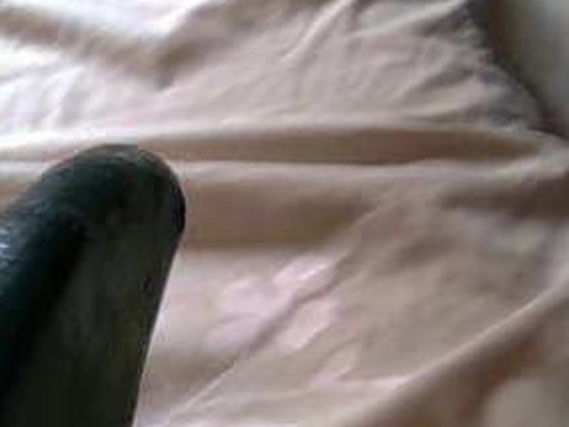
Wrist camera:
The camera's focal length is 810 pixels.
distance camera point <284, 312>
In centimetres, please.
26 centimetres
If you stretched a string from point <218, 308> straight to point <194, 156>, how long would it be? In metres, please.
0.07 metres
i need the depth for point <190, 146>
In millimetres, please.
315 millimetres
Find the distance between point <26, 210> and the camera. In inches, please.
3 inches
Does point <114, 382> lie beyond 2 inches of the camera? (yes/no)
yes
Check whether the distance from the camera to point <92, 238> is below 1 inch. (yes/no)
no
